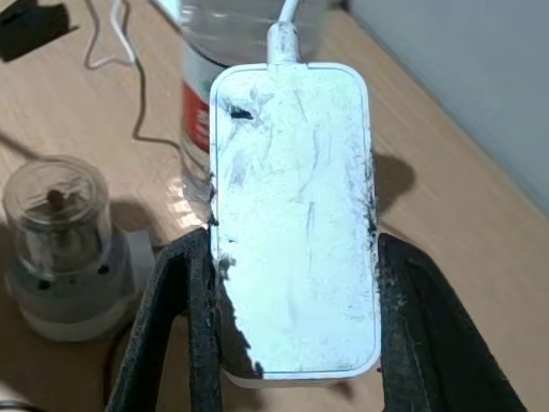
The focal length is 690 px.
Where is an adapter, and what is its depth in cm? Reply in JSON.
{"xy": [295, 223], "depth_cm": 11.1}
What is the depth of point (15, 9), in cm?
50.1
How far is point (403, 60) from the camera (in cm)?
54.0
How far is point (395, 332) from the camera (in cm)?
9.8
